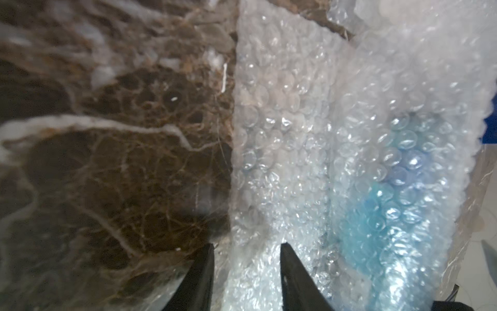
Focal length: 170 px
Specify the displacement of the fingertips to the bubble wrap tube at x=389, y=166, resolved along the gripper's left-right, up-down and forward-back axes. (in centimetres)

right by 8.2; up by 3.8; forward by 2.4

